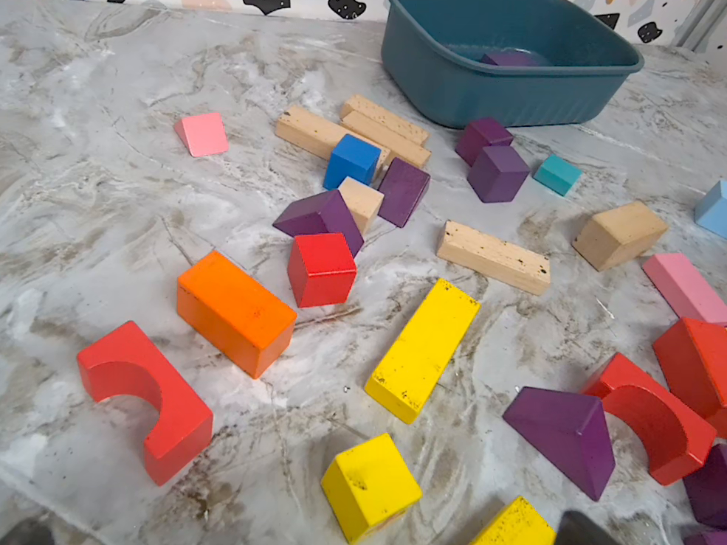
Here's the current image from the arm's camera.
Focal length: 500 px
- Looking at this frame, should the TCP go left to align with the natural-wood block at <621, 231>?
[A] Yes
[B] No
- [B] No
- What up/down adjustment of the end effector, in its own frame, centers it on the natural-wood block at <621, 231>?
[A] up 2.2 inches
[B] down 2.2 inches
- [B] down 2.2 inches
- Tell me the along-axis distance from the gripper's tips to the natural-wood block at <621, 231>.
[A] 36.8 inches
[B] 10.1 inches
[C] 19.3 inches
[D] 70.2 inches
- [B] 10.1 inches
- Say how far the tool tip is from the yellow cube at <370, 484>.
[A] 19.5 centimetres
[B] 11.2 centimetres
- [B] 11.2 centimetres
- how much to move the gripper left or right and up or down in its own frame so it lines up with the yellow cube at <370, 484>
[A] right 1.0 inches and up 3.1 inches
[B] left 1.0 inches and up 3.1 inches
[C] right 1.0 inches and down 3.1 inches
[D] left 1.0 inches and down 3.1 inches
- [C] right 1.0 inches and down 3.1 inches
